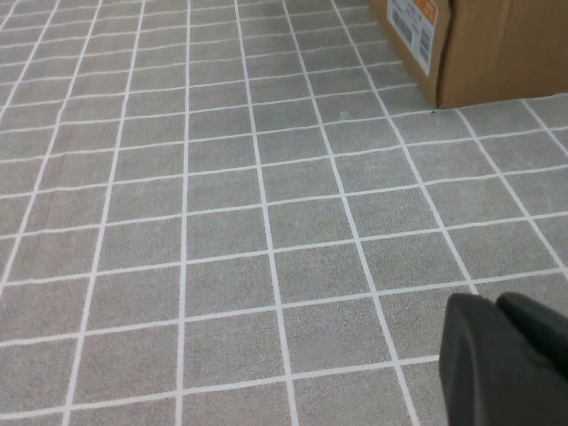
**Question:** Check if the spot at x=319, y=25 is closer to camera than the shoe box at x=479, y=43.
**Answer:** No

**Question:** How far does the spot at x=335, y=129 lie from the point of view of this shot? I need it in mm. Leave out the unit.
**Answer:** 379

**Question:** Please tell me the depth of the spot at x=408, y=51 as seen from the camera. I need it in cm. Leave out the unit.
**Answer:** 41.4

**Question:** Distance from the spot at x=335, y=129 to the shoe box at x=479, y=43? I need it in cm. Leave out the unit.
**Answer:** 10.7

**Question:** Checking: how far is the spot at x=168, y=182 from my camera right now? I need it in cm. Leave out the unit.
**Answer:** 35.2

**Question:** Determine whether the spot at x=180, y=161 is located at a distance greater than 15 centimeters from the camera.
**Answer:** Yes

